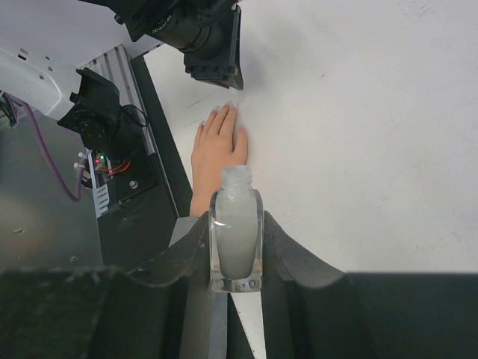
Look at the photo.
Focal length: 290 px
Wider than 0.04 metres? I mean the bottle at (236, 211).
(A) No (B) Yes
A
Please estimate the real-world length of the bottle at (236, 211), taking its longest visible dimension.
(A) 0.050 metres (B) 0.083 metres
A
